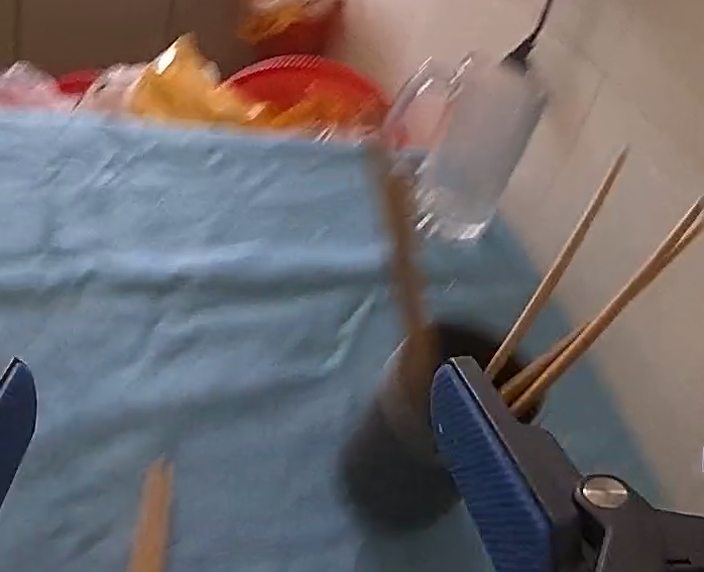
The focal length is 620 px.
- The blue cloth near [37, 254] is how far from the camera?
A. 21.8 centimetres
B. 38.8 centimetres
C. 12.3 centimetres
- B.
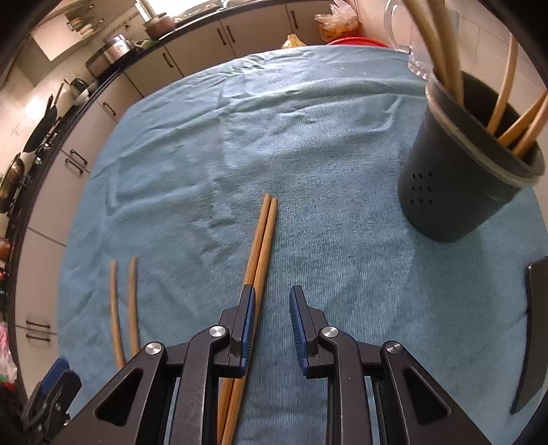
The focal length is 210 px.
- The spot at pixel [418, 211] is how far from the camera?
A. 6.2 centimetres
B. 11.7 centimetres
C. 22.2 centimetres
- B.
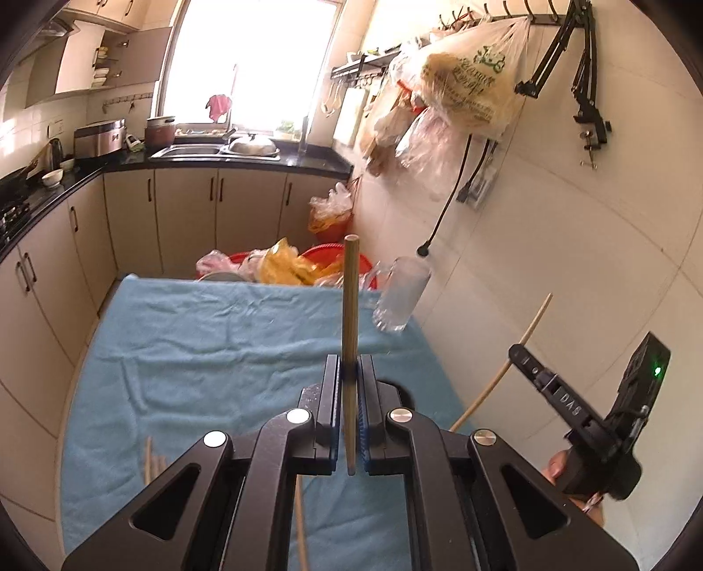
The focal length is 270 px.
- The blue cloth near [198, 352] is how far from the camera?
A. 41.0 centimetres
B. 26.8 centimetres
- A.
